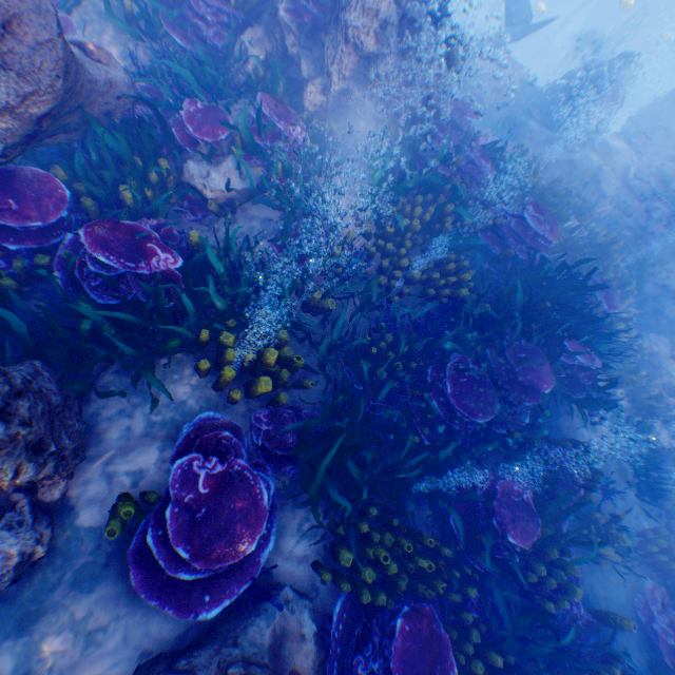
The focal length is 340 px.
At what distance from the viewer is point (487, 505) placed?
5000 millimetres

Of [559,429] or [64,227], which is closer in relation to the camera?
[64,227]

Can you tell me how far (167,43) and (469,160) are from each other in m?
6.34

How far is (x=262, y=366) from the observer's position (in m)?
4.34

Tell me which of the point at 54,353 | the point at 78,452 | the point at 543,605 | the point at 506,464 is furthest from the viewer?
the point at 506,464

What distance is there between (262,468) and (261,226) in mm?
3947

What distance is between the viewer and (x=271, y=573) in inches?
150

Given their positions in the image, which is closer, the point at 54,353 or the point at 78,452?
the point at 78,452

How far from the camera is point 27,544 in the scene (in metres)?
2.86

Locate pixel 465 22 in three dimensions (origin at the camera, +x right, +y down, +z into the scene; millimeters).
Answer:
(10952, -26906, 28844)

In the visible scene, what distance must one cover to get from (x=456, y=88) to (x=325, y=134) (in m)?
11.5

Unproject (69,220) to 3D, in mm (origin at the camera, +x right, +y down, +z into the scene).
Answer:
(-3573, -1551, 4492)

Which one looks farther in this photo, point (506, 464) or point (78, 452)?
point (506, 464)

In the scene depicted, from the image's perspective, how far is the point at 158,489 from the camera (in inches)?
144

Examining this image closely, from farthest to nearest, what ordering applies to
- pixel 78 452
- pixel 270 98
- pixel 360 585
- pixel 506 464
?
pixel 506 464
pixel 270 98
pixel 360 585
pixel 78 452

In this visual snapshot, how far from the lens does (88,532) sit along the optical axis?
329cm

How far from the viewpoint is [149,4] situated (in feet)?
21.5

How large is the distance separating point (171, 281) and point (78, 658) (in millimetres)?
3809

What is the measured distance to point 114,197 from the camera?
520 centimetres

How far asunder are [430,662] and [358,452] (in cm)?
234

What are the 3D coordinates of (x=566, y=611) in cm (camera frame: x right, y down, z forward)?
(372, 443, 547)

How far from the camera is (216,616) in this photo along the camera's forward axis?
3.66m

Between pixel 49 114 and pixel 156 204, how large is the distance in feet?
4.84
